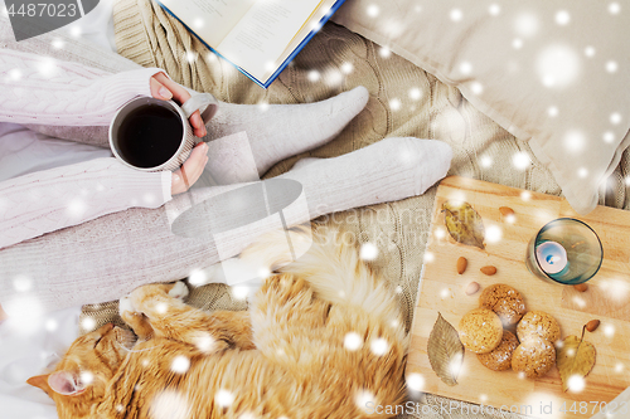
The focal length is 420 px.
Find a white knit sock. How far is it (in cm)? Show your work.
Pixel: (372, 174)
Endpoints: (279, 176), (451, 156)
Size in pixels = √((451 − 279)² + (176 − 156)²) = 173 px
True size ≈ 22.8 cm
Distance from the camera = focal length × true size / size in pixels = 420 × 22.8 / 173 = 55.4 cm
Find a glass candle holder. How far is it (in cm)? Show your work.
Pixel: (565, 252)
Endpoints: (526, 256), (602, 251)
Size in pixels = √((602 − 526)² + (256 − 251)²) = 76 px
True size ≈ 8.9 cm
Distance from the camera = focal length × true size / size in pixels = 420 × 8.9 / 76 = 49.2 cm
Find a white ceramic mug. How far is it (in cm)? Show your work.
Pixel: (187, 128)
Endpoints: (110, 144), (216, 111)
Size in pixels = √((216 − 110)² + (144 − 111)²) = 111 px
True size ≈ 11.5 cm
Distance from the camera = focal length × true size / size in pixels = 420 × 11.5 / 111 = 43.5 cm
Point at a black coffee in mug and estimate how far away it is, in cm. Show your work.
Pixel: (149, 136)
Endpoints: (121, 156), (178, 113)
Size in pixels = √((178 − 121)² + (156 − 113)²) = 71 px
True size ≈ 7.5 cm
Distance from the camera = focal length × true size / size in pixels = 420 × 7.5 / 71 = 44.4 cm
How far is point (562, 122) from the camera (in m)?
0.465
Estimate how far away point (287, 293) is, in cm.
52.4
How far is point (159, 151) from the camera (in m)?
0.441
